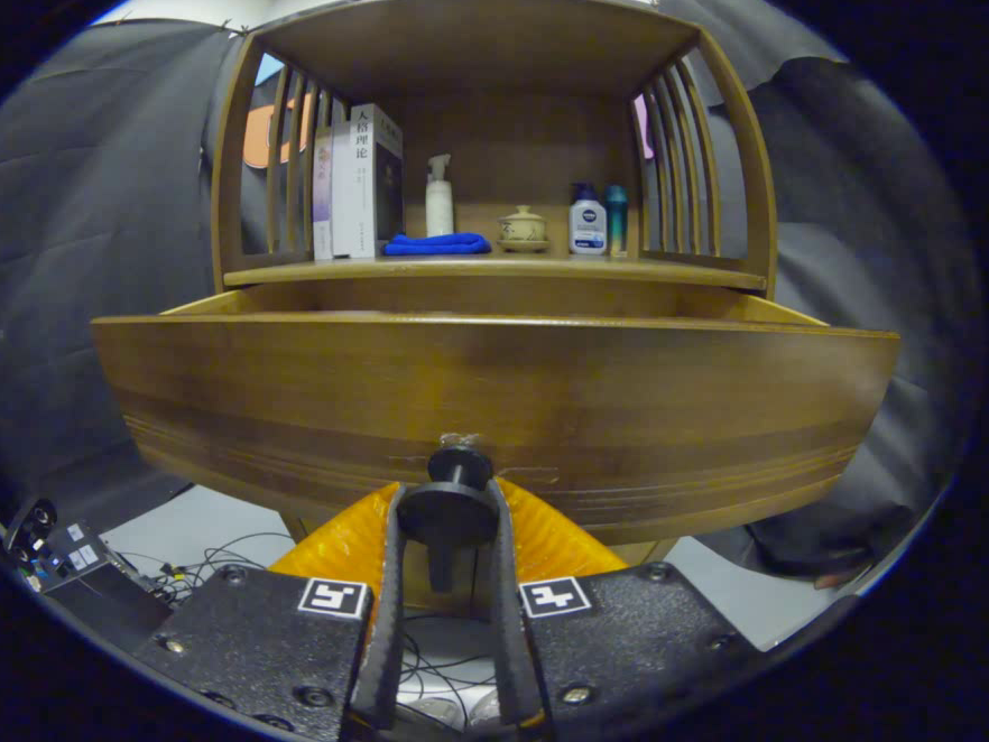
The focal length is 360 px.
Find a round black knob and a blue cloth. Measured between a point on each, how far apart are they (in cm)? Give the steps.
Round black knob: pixel (449, 509), depth ≈ 10.2 cm
Blue cloth: pixel (436, 243), depth ≈ 48.1 cm
Offset across the image ≈ 21.9 cm
Depth offset = 48.1 − 10.2 = 37.9 cm
Distance = √(offset across the image² + depth offset²) = √(21.9² + 37.9²) = 43.8 cm
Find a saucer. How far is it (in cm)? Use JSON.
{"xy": [523, 229], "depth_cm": 52.1}
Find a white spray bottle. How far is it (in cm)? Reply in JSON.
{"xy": [440, 195], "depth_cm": 54.9}
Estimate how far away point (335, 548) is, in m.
0.09
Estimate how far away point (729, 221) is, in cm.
69.8
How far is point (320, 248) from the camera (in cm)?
49.4
